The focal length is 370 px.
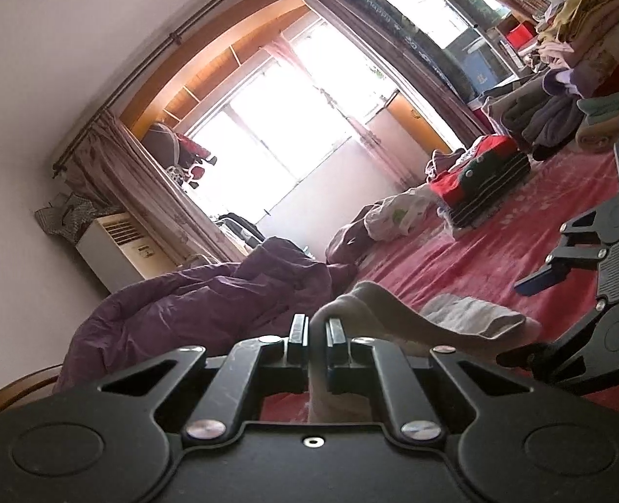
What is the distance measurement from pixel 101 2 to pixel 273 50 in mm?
2283

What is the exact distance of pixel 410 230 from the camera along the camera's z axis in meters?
1.019

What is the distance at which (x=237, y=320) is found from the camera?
0.924 m

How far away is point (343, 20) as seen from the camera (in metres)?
2.254

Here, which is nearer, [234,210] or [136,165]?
[136,165]

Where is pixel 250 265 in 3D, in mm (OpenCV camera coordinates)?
(-185, 44, 1128)

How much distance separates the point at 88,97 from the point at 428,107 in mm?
2566

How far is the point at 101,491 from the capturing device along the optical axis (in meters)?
0.041

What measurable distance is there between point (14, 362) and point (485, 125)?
3.111 m

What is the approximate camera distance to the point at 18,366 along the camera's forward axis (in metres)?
1.220

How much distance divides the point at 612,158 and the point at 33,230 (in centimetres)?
277.2

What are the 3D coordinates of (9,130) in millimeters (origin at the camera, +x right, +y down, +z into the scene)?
(-2065, -803, 1756)

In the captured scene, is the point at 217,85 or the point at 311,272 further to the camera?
the point at 217,85

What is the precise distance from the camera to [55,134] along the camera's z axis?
2.257 metres

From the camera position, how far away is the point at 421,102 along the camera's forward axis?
2.388 m

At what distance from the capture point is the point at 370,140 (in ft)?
12.158

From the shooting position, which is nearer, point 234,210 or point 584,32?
point 584,32
